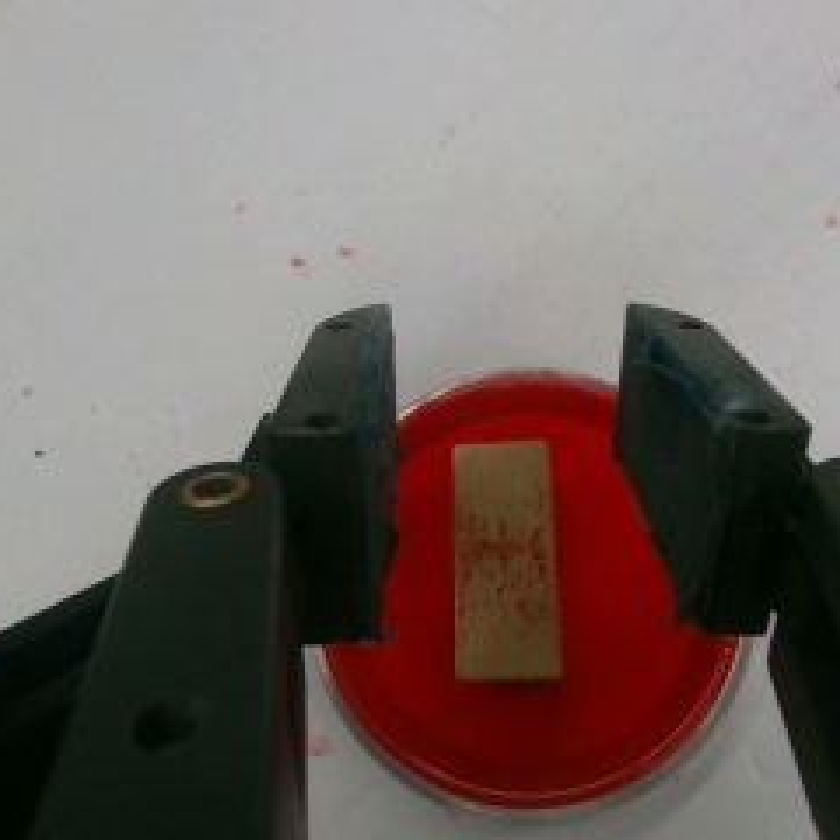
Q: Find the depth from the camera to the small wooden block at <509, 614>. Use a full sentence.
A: From where the picture was taken, the small wooden block at <509, 614> is about 4.3 inches away.
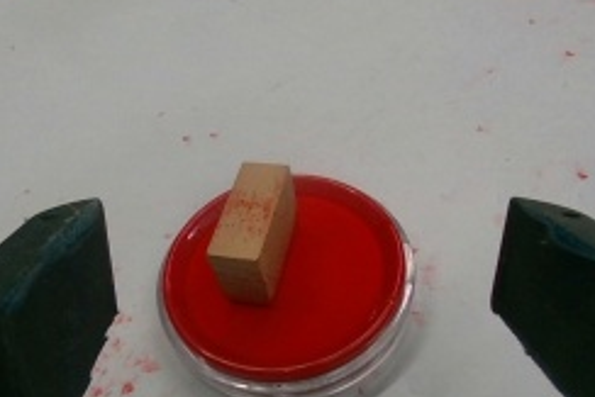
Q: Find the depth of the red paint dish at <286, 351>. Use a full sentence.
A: From where the picture was taken, the red paint dish at <286, 351> is about 5.9 inches away.
